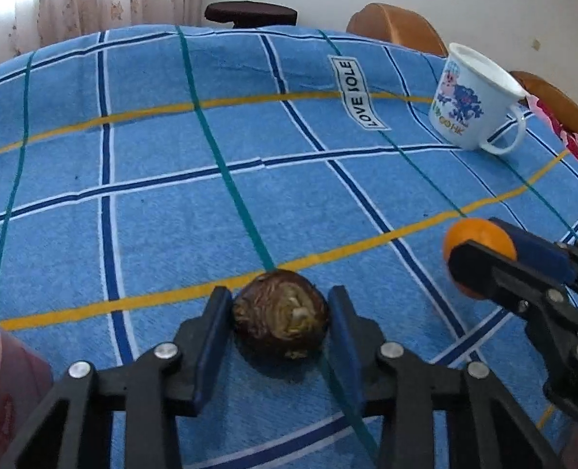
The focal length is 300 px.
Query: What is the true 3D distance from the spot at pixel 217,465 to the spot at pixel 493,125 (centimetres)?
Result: Best guess: 35.8 cm.
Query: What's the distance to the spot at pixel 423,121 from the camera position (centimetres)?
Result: Its depth is about 29.5 cm.
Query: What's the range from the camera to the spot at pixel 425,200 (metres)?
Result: Roughly 0.200 m from the viewpoint.
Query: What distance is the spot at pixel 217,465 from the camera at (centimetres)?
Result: Depth: 8.5 cm.
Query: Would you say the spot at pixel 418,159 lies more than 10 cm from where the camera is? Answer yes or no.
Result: yes
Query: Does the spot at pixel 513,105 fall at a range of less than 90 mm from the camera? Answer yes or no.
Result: no
